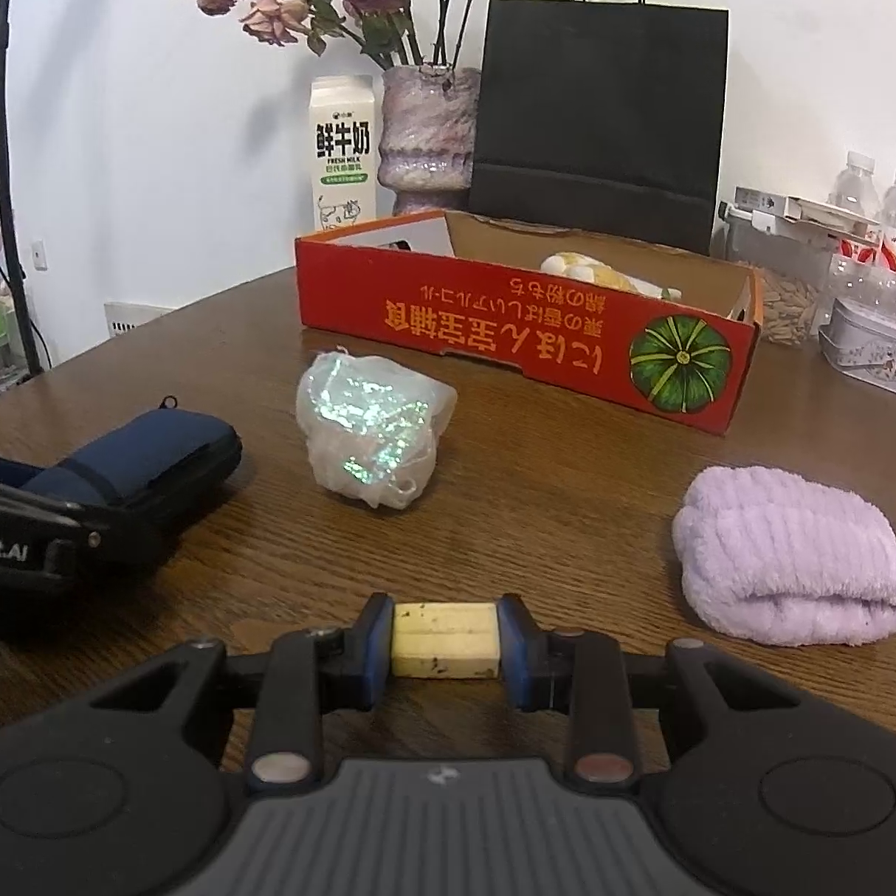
From the lens, the black paper bag at (x=601, y=100) is about 42.0 cm away.
A grasp on the iridescent plastic bag at (x=371, y=420) requires a jaw opening of about 5.5 cm.
